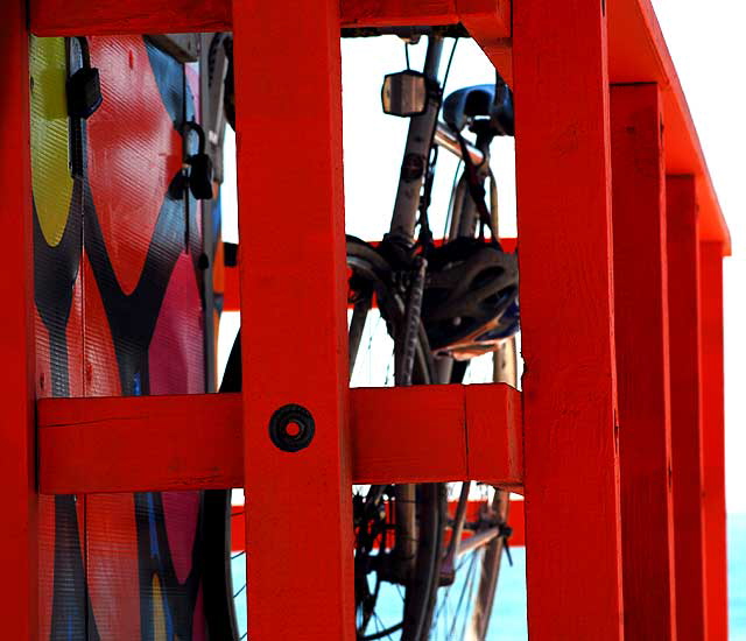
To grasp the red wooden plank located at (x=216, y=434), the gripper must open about 0.3 feet.
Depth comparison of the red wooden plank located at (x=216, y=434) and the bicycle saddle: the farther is the bicycle saddle.
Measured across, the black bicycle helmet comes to 0.6 feet.
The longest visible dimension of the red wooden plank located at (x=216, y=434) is 1.5 feet.
